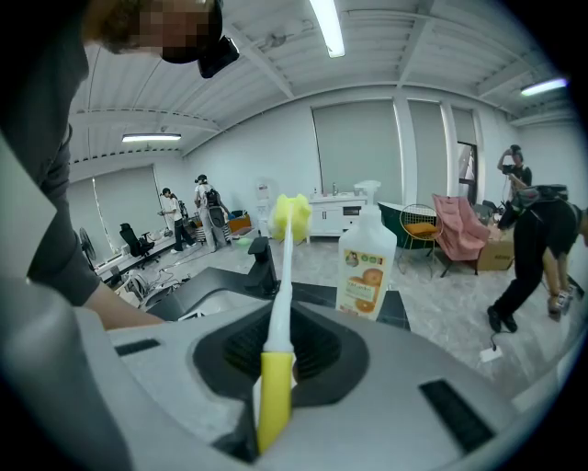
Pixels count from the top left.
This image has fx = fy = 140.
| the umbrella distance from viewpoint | not visible |
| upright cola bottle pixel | not in this picture |
